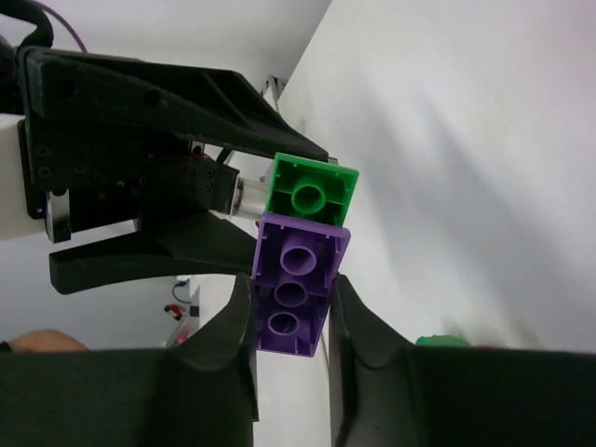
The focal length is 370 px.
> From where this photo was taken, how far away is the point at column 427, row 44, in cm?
The depth is 39.3 centimeters.
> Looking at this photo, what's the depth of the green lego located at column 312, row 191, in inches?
5.3 inches.
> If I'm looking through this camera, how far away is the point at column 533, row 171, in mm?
The camera is 270 millimeters from the point at column 533, row 171.
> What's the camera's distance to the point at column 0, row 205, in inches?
Estimated at 6.4 inches.
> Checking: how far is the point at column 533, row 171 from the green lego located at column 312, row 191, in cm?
The distance is about 21.7 centimeters.
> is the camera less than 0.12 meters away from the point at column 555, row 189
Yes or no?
no
